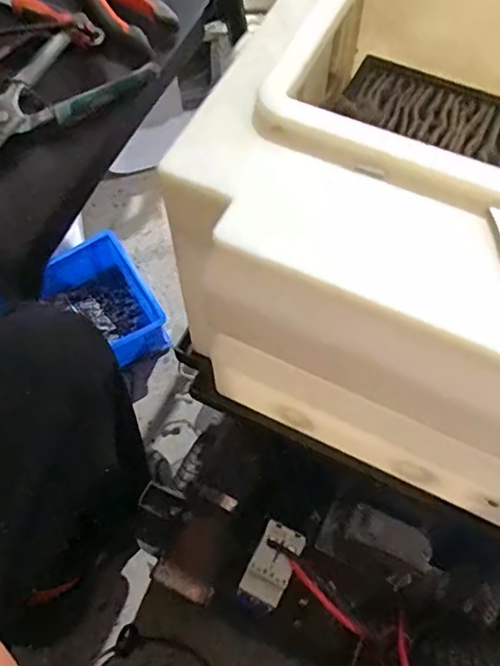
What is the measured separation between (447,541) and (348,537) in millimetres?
84

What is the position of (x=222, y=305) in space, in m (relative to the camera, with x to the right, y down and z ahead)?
(-0.014, -0.014, 0.286)

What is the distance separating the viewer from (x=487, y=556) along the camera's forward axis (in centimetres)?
49.1

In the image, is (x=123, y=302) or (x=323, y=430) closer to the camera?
(x=323, y=430)

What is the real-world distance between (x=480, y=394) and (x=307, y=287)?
0.296 feet

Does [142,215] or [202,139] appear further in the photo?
[142,215]

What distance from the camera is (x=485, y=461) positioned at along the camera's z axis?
29.2cm

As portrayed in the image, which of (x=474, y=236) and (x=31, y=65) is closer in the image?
(x=474, y=236)

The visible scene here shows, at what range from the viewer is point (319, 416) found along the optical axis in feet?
1.163

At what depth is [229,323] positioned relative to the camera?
29.8 centimetres

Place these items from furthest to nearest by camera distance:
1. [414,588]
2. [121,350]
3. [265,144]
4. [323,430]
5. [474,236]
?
[121,350], [414,588], [323,430], [265,144], [474,236]

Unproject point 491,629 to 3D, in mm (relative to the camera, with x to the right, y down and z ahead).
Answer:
(199, 246, 475)

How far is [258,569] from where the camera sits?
48.5 centimetres

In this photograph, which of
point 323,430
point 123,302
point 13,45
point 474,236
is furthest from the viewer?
point 123,302

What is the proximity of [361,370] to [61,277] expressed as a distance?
0.715 m

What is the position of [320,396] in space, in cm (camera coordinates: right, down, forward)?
(4.0, 3.7, 32.9)

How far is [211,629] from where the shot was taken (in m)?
0.705

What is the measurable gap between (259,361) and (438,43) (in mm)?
361

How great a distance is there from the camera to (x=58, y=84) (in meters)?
0.515

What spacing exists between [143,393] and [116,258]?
227mm

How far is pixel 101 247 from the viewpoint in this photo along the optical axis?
0.904m

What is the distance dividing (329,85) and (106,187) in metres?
0.576

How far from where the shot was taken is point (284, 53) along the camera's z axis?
31.0 centimetres
